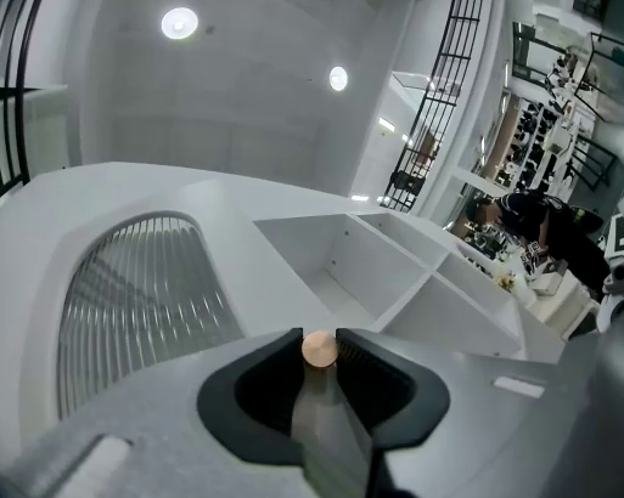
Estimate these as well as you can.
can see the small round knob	yes
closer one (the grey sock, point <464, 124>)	no grey sock in view
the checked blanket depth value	no checked blanket in view
